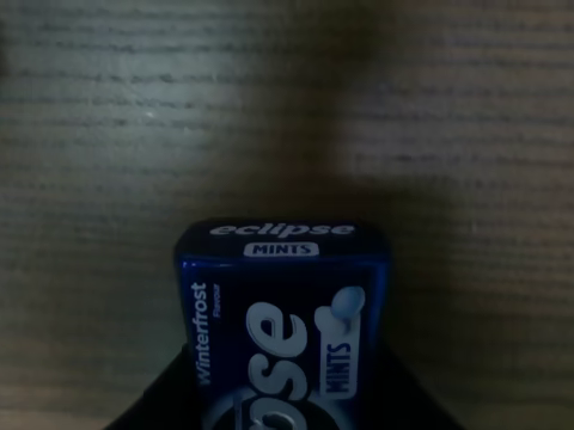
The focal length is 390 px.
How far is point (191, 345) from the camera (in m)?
0.07
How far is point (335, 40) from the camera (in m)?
0.08
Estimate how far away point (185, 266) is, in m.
0.07
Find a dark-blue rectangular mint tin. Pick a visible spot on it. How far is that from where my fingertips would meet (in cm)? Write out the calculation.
Where the fingertips would meet: at (295, 339), depth ≈ 9.9 cm
Dark-blue rectangular mint tin: at (282, 323), depth ≈ 6.7 cm
Forward = object depth - fingertip depth = 6.7 - 9.9 = -3.2 cm
Right of the fingertips ≈ -0.2 cm
Down from the fingertips ≈ -1.3 cm
Distance = sqrt(forward^2 + right^2 + down^2) = sqrt((-3.2)^2 + (-0.2)^2 + (-1.3)^2) = 3.5 cm
